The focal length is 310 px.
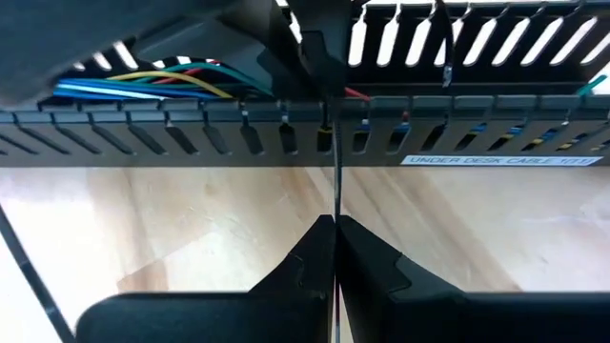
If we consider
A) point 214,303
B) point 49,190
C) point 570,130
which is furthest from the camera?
point 49,190

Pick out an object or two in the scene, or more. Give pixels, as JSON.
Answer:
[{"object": "cables", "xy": [162, 84]}]

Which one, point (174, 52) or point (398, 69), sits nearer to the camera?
point (174, 52)

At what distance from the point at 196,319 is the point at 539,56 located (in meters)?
0.208

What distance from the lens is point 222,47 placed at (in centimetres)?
9.4

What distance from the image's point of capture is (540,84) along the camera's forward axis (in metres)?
0.177

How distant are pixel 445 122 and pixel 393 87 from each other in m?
0.068

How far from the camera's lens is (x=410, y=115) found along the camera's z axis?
4.41 inches

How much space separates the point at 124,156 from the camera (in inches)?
5.59

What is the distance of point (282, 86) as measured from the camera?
0.374ft

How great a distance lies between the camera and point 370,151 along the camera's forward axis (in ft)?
0.446

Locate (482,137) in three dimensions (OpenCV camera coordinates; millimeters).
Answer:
(71, -15, 125)

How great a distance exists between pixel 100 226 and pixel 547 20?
23.9cm

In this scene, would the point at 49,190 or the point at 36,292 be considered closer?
the point at 36,292

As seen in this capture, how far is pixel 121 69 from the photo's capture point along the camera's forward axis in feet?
0.540

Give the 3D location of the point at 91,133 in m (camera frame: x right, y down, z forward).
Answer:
(-0.089, -0.017, 0.126)

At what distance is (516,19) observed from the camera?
15.3cm
